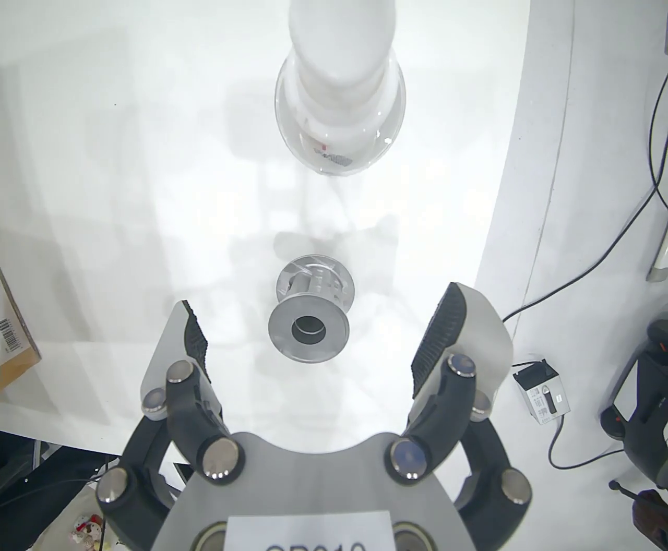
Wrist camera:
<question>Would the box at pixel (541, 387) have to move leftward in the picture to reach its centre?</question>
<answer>yes</answer>
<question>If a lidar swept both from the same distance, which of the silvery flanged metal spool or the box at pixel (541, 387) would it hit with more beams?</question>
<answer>the box</answer>
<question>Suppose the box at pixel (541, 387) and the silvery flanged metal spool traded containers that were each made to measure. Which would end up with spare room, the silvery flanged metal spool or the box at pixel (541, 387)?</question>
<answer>the silvery flanged metal spool</answer>
